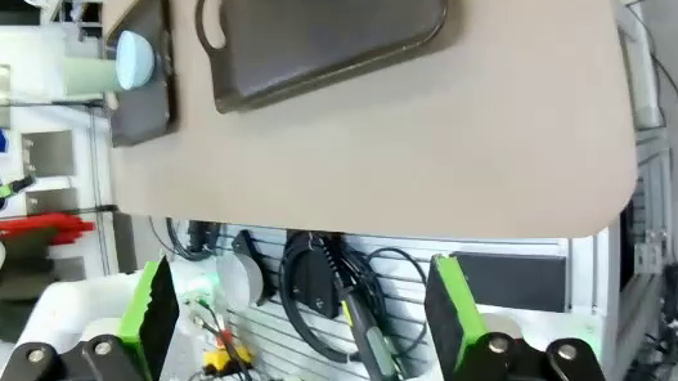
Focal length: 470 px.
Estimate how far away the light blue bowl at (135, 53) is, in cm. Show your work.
Actual size: about 10.4 cm
Opposite edges: (135, 34), (135, 88)
Size in pixels = 88 - 34 = 54 px
Distance = focal length * actual size / size in pixels = 470 * 10.4 / 54 = 90.5 cm
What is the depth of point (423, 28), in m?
0.396
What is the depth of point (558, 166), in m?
0.306
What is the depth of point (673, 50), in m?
0.809
